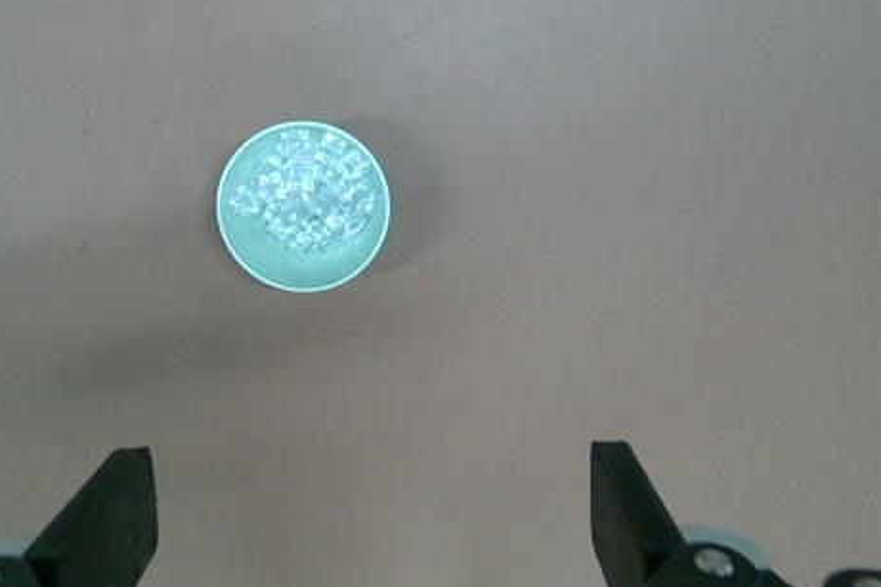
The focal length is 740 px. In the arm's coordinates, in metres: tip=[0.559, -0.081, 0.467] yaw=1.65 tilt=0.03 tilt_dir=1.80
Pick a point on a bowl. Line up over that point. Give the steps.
Bowl: pixel (310, 272)
Where the gripper would land: (386, 204)
Error right in the image ≈ -0.063 m
Error up in the image ≈ -0.056 m
Image right, in the arm's axes = (cos(yaw), sin(yaw)) = (cos(1.65), sin(1.65)) = (-0.079, 0.997)
Image up, in the arm's axes = (-sin(yaw), cos(yaw)) = (-0.997, -0.079)
Move = error right * image right + error up * image up = -0.063 * (-0.079, 0.997) + (-0.056) * (-0.997, -0.079) = (0.061, -0.058) m
New position = tip + move = (0.559, -0.081) + (0.061, -0.058) = (0.620, -0.139) m
Distance to move = sqrt(0.061^2 + (-0.058)^2) = 0.084 m
Lined up to begin with (within 0.02 m)? 0.084 >= 0.02, so no
